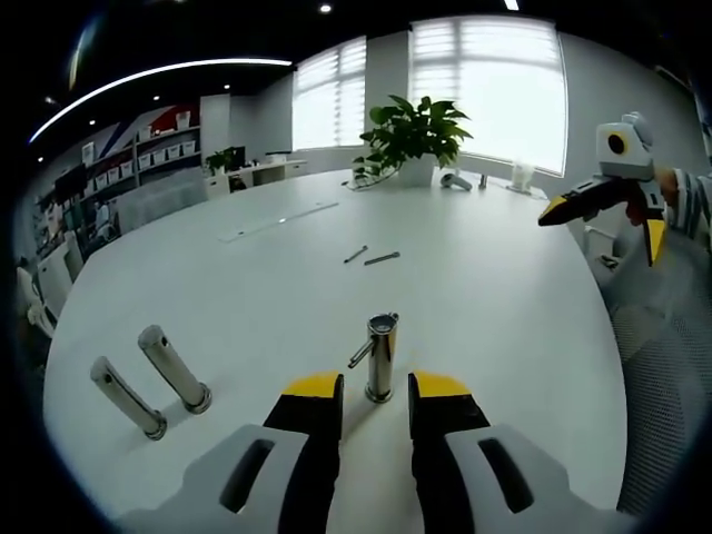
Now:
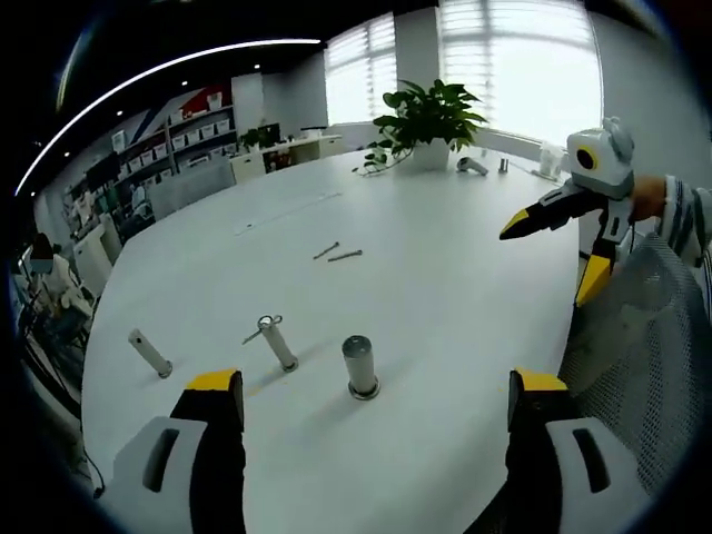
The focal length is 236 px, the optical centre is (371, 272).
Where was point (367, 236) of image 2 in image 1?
[393, 240]
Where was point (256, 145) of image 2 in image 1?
[221, 167]
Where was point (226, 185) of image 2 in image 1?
[199, 199]
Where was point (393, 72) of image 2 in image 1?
[361, 96]
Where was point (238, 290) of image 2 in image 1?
[252, 302]
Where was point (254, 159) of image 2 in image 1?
[219, 182]
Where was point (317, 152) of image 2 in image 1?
[282, 177]
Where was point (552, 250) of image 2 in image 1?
[559, 249]
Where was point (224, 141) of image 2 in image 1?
[188, 164]
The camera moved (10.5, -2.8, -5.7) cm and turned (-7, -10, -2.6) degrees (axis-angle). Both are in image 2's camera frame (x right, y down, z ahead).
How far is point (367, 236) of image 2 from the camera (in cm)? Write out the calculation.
In image 1: (393, 240)
Lens distortion: small
Without the rotation = (393, 240) rotated by (7, 10, 2.6) degrees = (439, 210)
Shift in x = 439 - 367 = 72 px
Pixels from centre = 439 - 371 = 68 px
Depth = (focal length · move right - pixels from centre · move ahead) / shift = (236 · 10.5 - 68 · (-5.7)) / 72 = (2478 - (-387.6)) / 72 = 2865.6 / 72 = 39.8 cm
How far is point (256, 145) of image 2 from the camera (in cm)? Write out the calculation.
In image 1: (221, 167)
Lens distortion: too large to triangulate
Estimated depth ≈ 260.9 cm
